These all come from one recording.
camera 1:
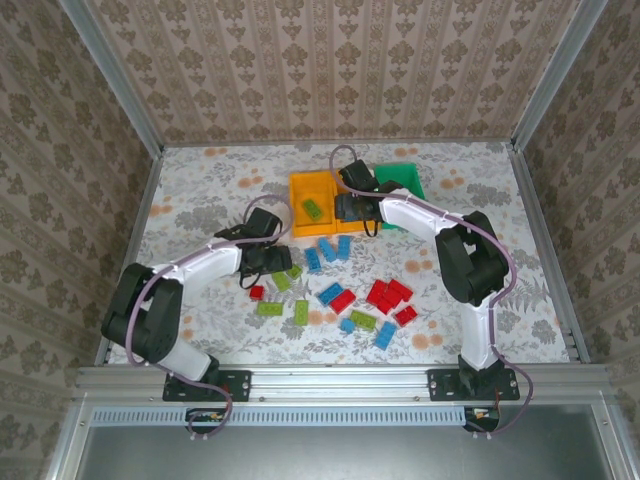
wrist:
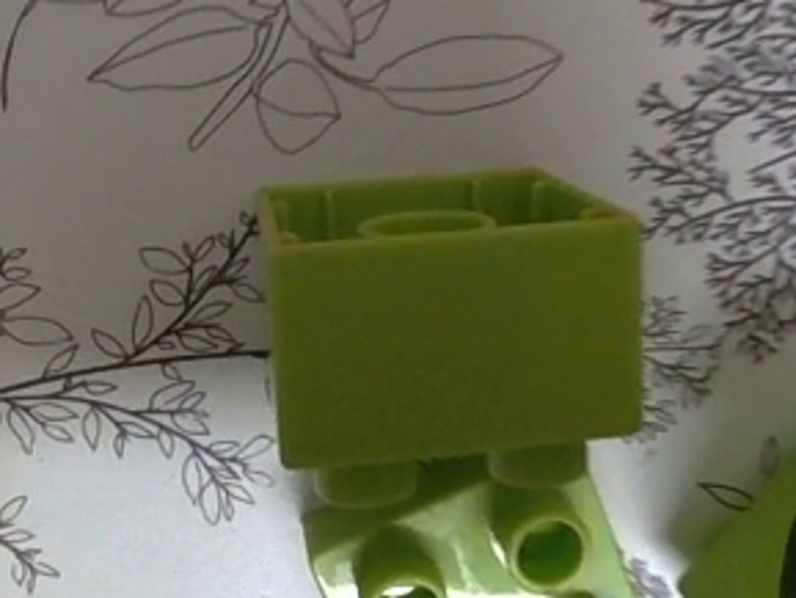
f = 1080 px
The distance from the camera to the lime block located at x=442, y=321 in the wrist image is 0.088 m.
